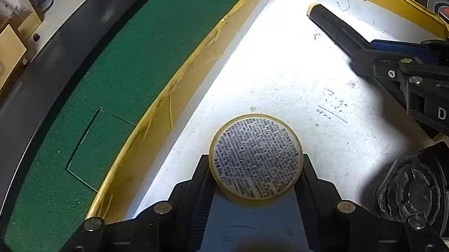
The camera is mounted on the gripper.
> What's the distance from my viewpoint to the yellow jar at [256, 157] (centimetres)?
About 9.8 centimetres
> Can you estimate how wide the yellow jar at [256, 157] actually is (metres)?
About 0.039 metres
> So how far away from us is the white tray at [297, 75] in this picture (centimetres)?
About 16.3 centimetres
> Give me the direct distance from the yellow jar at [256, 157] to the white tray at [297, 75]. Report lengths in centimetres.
About 8.1 centimetres
